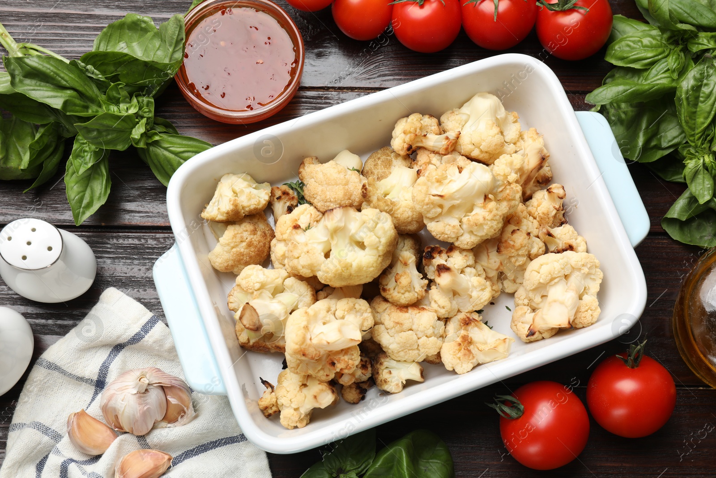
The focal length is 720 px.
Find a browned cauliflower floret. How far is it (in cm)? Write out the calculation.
Location: (339, 247)
Edge pixels: (274, 254), (397, 240)
Size in pixels = √((397 - 274)² + (254 - 240)²) = 124 px
Real size ≈ 6.5 cm
Depth = focal length · real size / size in pixels = 720 · 6.5 / 124 = 37.7 cm
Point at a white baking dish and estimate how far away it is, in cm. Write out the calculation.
Location: (366, 136)
Edge pixels: (169, 319), (624, 165)
Size in pixels = √((624 - 169)² + (319 - 165)²) = 480 px
Real size ≈ 26.8 cm
Depth = focal length · real size / size in pixels = 720 · 26.8 / 480 = 40.2 cm
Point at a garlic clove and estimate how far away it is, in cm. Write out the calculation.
Location: (89, 433)
Edge pixels: (67, 419), (109, 447)
Size in pixels = √((109 - 67)² + (447 - 419)²) = 50 px
Real size ≈ 3.1 cm
Depth = focal length · real size / size in pixels = 720 · 3.1 / 50 = 44.6 cm
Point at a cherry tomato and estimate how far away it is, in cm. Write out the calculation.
Location: (631, 395)
Edge pixels: (587, 387), (675, 402)
Size in pixels = √((675 - 587)² + (402 - 387)²) = 89 px
Real size ≈ 5.3 cm
Depth = focal length · real size / size in pixels = 720 · 5.3 / 89 = 42.9 cm
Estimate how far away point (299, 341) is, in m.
0.36
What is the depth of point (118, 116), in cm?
41.0
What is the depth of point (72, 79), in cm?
40.4
